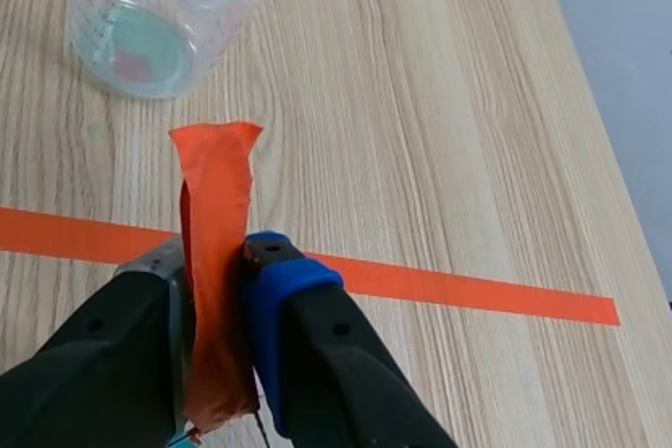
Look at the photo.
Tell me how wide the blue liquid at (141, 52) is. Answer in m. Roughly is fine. 0.05 m, roughly.
